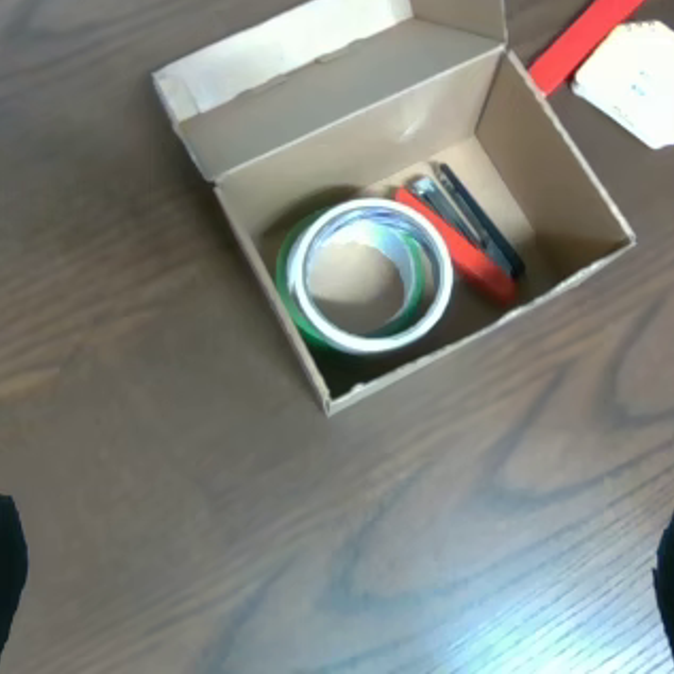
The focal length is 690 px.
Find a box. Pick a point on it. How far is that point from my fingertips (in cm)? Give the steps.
Where the fingertips would meet: at (328, 537), depth ~ 9.5 cm
Box: at (371, 86), depth ~ 41.9 cm
Ahead = object depth - fingertip depth = 41.9 - 9.5 = 32.4 cm
Right of the fingertips ~ 2.3 cm
Down from the fingertips ~ -15.9 cm
Distance = sqrt(ahead**2 + right**2 + down**2) = sqrt(32.4**2 + 2.3**2 + (-15.9)**2) = 36.2 cm
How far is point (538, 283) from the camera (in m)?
0.469
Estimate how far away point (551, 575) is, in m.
0.424
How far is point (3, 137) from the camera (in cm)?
50.4
